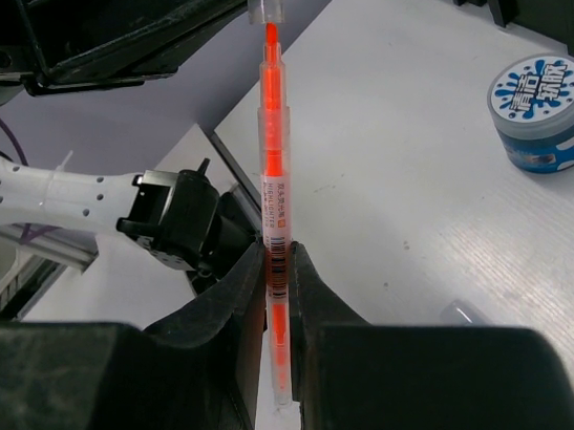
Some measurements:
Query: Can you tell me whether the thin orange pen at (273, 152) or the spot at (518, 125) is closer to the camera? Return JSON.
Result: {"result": "thin orange pen at (273, 152)"}
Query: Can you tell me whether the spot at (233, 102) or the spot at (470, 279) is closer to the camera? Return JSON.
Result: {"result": "spot at (470, 279)"}
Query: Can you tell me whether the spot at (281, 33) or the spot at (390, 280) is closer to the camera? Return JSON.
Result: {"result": "spot at (390, 280)"}
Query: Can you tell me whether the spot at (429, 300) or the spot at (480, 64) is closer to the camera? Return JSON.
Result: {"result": "spot at (429, 300)"}
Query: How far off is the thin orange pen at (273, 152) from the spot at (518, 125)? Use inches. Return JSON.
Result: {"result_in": 9}
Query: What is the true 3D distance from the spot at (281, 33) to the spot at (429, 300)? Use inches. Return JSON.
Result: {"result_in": 19}
